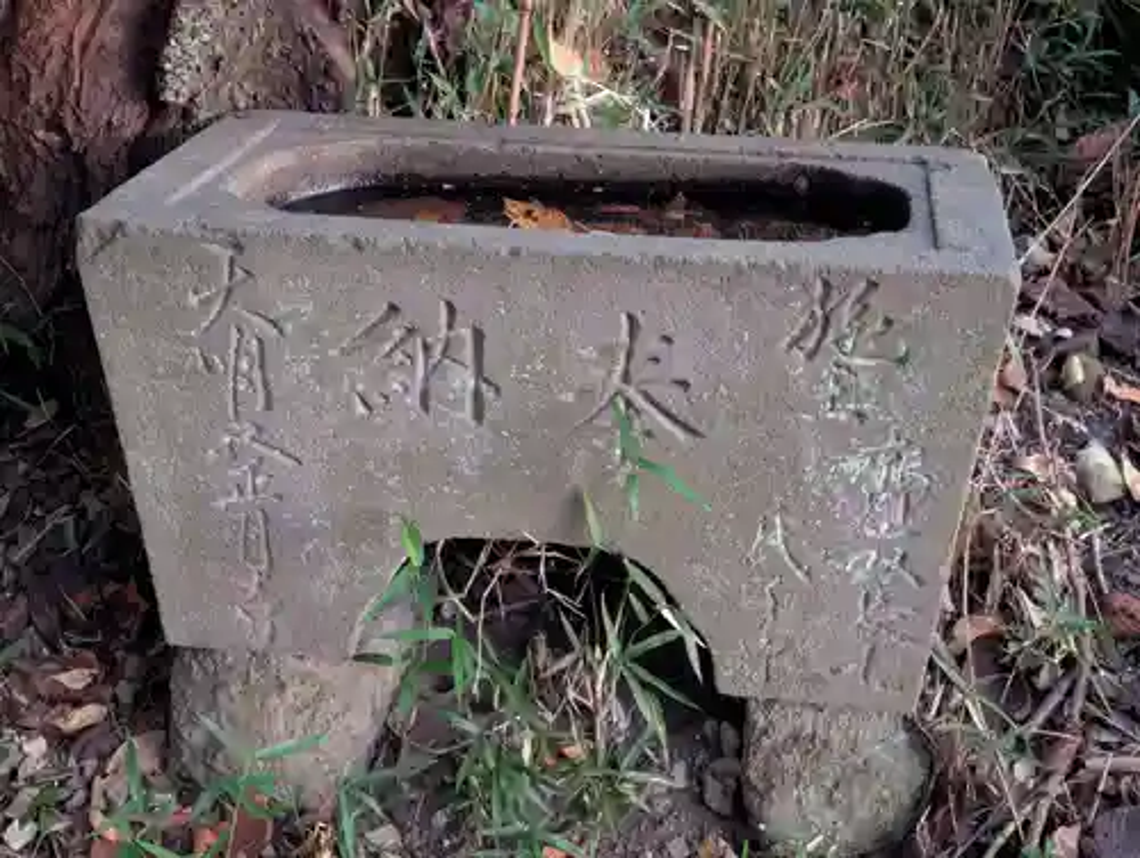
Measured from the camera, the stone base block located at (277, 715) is 1.48 m away.
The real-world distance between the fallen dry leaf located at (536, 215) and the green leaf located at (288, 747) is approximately 0.48 m.
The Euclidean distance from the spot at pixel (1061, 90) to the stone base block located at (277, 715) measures 1.31 m.
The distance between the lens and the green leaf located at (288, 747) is 1.42 m.
